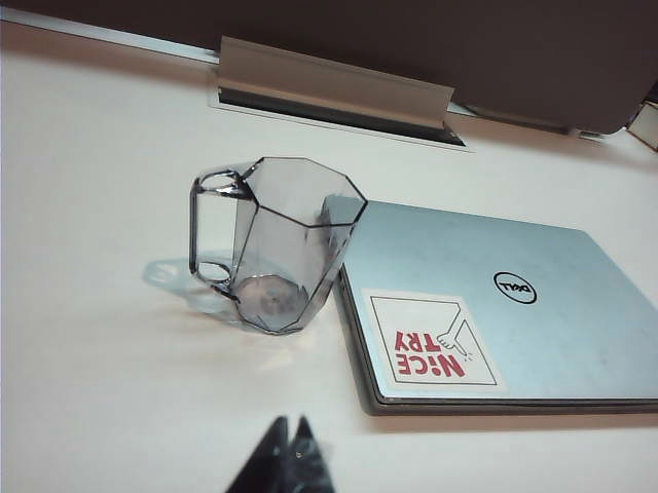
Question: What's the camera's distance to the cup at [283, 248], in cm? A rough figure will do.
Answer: About 27 centimeters

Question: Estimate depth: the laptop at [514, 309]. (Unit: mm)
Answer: About 391 millimeters

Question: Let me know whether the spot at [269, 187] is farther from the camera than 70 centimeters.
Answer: Nope

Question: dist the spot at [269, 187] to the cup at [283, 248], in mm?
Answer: About 59 millimeters

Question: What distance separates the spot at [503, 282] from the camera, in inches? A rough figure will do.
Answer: About 16 inches

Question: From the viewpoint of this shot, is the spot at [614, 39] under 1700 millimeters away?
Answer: Yep

